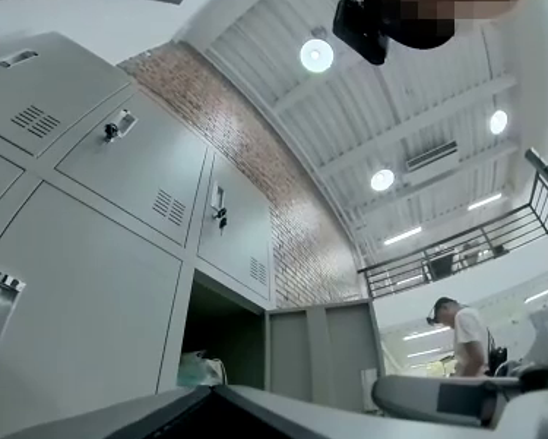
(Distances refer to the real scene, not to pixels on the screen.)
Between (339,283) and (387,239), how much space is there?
11.299 feet

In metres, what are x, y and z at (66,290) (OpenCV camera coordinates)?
(-0.234, 0.073, 0.170)

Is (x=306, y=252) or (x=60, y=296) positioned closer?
(x=60, y=296)

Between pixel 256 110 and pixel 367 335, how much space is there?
3.793 meters

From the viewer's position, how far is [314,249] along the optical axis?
2.602m

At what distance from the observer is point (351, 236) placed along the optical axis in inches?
219.92

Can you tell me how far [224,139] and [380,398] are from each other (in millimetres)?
2004

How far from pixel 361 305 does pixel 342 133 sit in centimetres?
450.7

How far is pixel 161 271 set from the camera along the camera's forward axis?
0.308 m

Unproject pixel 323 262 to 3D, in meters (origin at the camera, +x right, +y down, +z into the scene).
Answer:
(0.602, 0.495, 2.692)

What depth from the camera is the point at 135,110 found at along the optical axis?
45.3cm

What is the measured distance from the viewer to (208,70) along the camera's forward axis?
275.6cm

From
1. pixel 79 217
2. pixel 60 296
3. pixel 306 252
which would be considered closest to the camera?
pixel 60 296

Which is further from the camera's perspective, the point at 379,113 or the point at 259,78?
the point at 379,113

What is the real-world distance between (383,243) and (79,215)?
6.378 m

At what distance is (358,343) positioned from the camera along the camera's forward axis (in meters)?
0.437

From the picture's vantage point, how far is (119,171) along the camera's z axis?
1.079ft

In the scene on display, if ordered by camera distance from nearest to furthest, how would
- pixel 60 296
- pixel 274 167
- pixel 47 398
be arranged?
pixel 47 398
pixel 60 296
pixel 274 167

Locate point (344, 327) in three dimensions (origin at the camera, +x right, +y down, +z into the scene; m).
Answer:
(0.167, 0.228, 0.469)

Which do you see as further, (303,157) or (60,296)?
(303,157)

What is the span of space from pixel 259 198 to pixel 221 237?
336 mm

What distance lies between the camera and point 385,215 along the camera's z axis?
541.0 cm

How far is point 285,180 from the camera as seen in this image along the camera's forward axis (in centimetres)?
282.9
